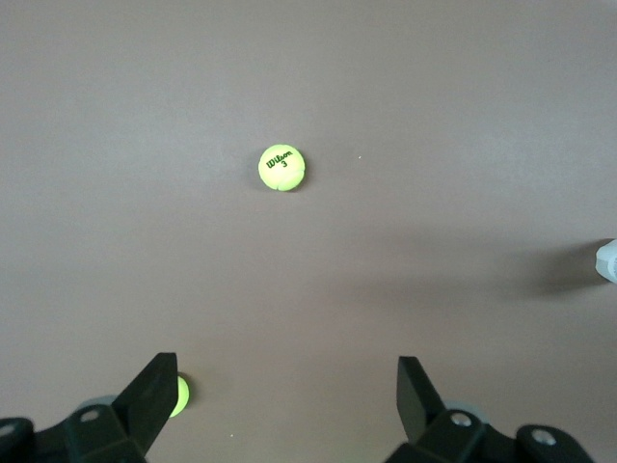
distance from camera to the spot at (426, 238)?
approximately 0.609 m
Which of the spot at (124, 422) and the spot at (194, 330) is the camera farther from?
the spot at (194, 330)
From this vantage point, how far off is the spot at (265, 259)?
approximately 0.617 m
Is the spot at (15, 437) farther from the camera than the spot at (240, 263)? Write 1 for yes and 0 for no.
0
